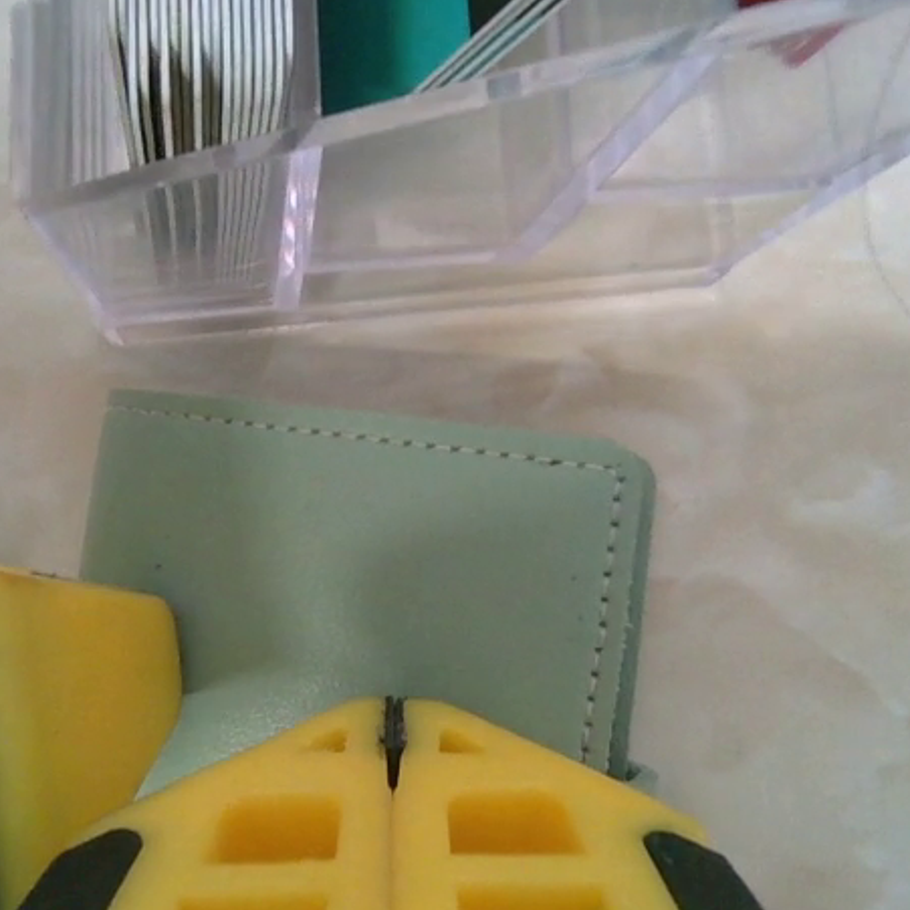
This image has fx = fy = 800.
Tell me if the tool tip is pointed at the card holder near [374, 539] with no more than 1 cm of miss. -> Nope
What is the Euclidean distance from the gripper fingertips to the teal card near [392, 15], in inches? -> 3.1
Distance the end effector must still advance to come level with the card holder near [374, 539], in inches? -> 0.5
